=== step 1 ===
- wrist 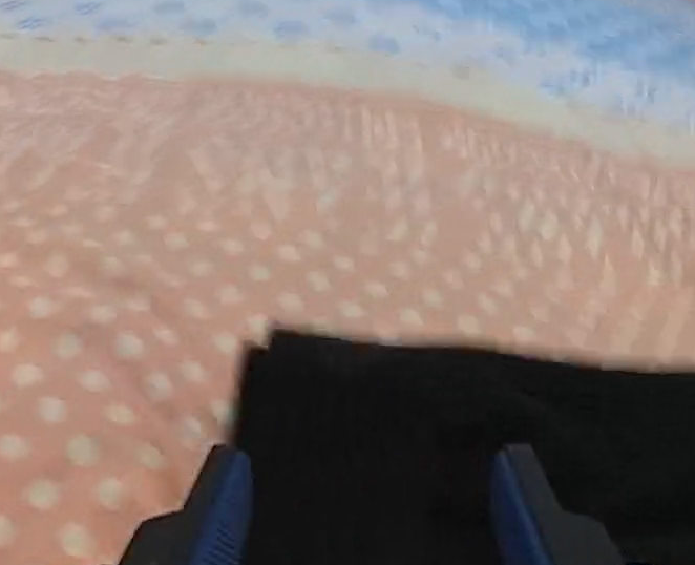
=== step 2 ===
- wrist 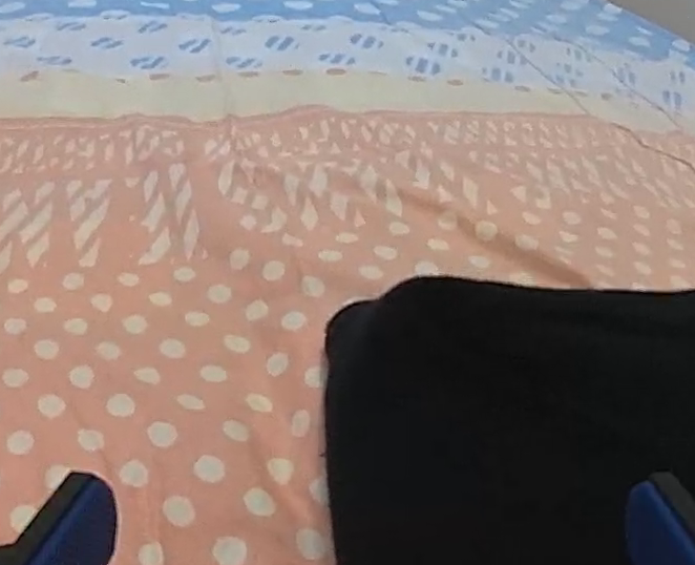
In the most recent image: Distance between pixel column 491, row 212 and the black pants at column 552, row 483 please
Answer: 6.9 in
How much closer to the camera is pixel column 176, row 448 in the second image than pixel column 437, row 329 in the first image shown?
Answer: 2.1 in
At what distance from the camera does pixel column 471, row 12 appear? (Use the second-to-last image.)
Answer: 23.8 in
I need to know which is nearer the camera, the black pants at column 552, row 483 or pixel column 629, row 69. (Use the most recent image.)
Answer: the black pants at column 552, row 483
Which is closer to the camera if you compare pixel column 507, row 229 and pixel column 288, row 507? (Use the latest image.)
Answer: pixel column 288, row 507
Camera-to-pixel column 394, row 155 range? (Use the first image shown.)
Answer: 13.5 in
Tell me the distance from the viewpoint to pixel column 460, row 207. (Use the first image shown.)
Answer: 12.4 in
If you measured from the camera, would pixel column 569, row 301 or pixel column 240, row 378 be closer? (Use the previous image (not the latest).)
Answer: pixel column 240, row 378
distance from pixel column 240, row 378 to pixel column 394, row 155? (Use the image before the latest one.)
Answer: 7.3 in
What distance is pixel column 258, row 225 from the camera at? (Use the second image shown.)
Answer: 11.2 in
